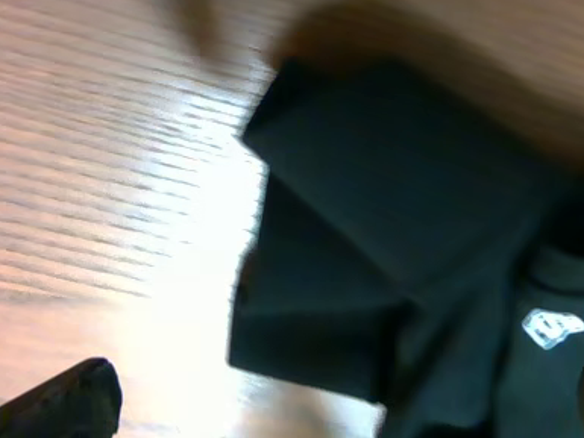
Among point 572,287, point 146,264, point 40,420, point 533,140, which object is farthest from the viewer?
point 146,264

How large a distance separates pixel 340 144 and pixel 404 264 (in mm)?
39

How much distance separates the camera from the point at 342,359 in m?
0.199

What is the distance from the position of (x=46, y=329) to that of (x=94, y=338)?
0.019m

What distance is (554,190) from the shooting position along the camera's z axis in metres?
0.140

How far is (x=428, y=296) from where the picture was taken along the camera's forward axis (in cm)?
14.5

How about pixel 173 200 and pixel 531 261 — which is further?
pixel 173 200

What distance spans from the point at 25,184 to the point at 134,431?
12.8cm

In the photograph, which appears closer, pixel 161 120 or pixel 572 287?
pixel 572 287

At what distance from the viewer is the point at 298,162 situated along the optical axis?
13.6 centimetres

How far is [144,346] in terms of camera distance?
215 mm

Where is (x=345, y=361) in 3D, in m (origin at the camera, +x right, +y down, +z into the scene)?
(0.022, 0.058, 0.199)

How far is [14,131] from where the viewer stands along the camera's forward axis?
171 mm

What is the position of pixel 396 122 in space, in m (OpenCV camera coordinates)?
(0.030, -0.027, 0.135)

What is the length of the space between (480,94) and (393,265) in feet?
0.224

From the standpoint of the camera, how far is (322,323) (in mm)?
191

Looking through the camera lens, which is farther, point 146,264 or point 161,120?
point 146,264

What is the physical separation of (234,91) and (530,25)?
0.098 metres

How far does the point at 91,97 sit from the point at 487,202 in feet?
0.420

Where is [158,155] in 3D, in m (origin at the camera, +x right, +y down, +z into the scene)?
(-0.045, -0.022, 0.174)

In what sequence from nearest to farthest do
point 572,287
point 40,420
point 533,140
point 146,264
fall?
1. point 40,420
2. point 572,287
3. point 533,140
4. point 146,264

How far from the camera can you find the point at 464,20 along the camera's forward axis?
149 millimetres

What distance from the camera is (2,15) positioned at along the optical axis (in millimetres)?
154
